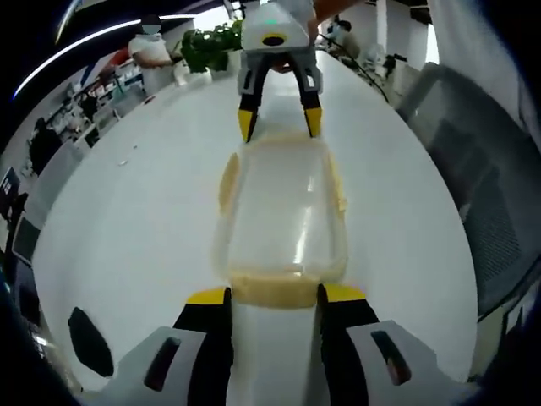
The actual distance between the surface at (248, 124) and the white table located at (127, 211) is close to twenty-one centimetres.
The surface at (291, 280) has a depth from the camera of twelve centimetres.
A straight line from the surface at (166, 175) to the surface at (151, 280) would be fifteen centimetres long.
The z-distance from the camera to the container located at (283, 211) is seventeen centimetres.
